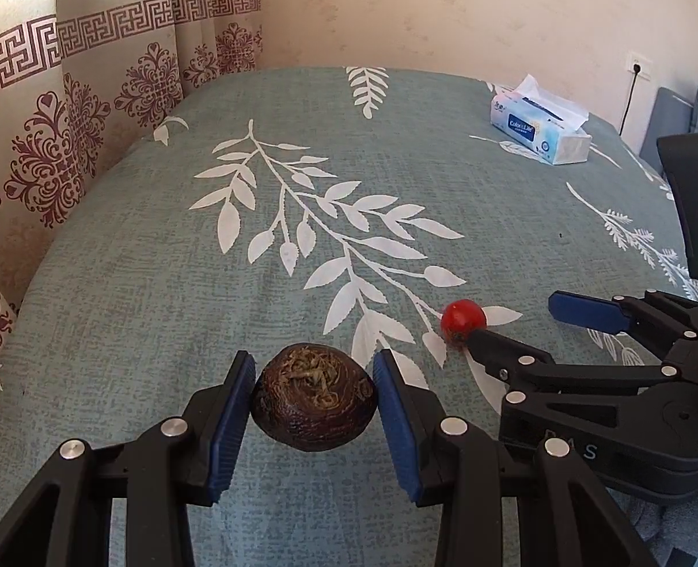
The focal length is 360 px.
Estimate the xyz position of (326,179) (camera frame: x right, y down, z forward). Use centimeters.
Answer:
(-1.8, -9.0, 29.7)

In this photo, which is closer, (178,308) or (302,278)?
(178,308)

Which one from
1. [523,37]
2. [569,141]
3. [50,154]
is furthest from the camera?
[523,37]

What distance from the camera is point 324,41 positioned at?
93.5 centimetres

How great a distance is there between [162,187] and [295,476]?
248 mm

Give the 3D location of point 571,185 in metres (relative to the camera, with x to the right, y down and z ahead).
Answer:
(0.260, -0.109, 0.339)

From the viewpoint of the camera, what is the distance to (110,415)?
13.0 cm

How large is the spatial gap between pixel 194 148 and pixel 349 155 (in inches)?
6.27

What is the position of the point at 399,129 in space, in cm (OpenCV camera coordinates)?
(6.2, -17.7, 38.3)

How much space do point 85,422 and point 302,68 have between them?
547mm

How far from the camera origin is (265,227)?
0.25 meters

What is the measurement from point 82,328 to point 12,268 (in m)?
0.20

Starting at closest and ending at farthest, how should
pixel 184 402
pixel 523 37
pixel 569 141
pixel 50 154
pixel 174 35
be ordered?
pixel 184 402 < pixel 50 154 < pixel 569 141 < pixel 174 35 < pixel 523 37

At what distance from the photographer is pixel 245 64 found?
66.3 cm

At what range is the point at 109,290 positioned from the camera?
0.18m

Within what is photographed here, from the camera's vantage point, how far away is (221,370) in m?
0.17

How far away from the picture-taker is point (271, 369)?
0.362ft

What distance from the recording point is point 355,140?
0.35m

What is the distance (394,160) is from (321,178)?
0.08m

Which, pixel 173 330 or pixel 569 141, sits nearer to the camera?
pixel 173 330

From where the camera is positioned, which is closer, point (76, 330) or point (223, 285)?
point (76, 330)

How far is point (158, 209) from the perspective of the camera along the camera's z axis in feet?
0.79

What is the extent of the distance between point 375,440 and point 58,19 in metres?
0.50
